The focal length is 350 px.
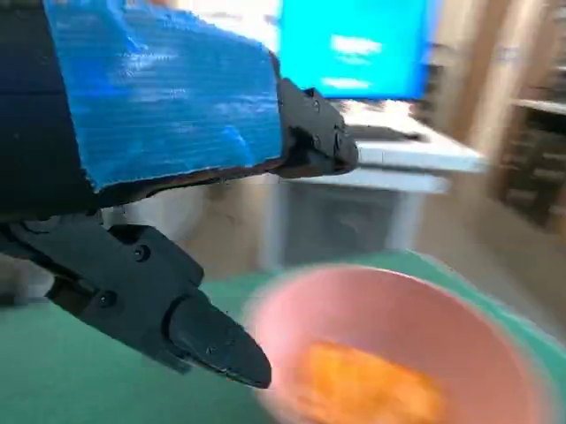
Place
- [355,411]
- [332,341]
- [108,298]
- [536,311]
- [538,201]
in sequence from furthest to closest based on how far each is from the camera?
1. [538,201]
2. [536,311]
3. [332,341]
4. [355,411]
5. [108,298]

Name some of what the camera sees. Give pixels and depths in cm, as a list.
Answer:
- roll (367,389): 24.3 cm
- bowl (389,301): 33.5 cm

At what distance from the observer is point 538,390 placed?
9.05 inches

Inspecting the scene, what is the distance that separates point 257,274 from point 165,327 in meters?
0.399

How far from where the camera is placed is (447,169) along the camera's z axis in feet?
3.683

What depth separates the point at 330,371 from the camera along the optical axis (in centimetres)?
25.5

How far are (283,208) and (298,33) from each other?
2.038ft

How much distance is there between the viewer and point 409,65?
4.220ft

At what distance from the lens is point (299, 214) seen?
1.378 metres

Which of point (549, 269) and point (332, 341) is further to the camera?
point (549, 269)

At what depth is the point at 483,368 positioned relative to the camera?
0.273 meters

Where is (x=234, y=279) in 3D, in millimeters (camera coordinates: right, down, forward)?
(-63, 87, 464)

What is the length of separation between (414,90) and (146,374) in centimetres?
135.2

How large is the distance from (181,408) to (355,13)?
1.264 m

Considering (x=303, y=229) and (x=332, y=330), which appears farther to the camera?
(x=303, y=229)

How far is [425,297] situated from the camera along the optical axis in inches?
13.10

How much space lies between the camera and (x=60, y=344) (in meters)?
0.334

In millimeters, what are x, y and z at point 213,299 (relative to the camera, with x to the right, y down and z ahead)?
(-83, 104, 420)
